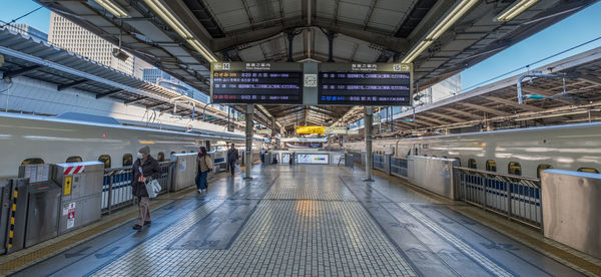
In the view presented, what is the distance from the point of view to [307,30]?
9.32 meters

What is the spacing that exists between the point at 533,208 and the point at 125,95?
20607 mm

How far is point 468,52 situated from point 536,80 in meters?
11.0

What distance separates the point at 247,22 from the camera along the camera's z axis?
832 centimetres

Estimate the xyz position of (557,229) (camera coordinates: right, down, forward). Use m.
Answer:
(4.80, 1.69, 4.48)

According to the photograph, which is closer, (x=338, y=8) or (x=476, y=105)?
(x=338, y=8)

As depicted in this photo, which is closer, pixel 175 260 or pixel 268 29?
pixel 175 260

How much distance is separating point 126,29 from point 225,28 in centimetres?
292

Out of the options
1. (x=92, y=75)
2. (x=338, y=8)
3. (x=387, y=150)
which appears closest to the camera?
(x=338, y=8)

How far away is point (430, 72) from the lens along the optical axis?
10023 millimetres

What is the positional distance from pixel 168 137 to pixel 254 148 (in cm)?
1830

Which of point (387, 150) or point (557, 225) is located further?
point (387, 150)

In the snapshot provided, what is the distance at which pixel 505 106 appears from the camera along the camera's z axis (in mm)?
21203

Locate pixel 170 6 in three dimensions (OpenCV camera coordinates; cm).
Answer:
(-320, -325, 591)

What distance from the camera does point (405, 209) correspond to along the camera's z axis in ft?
22.2

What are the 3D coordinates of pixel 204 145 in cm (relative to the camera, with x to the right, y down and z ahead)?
(-593, 40, 1485)

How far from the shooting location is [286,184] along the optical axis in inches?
422

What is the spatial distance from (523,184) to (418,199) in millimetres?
2917

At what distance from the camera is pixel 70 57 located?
9969 millimetres

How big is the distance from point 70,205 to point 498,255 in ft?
26.5

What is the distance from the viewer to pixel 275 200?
25.3 feet

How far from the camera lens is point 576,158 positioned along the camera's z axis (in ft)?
16.6

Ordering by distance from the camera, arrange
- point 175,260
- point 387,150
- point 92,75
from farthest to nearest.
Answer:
point 387,150 > point 92,75 > point 175,260
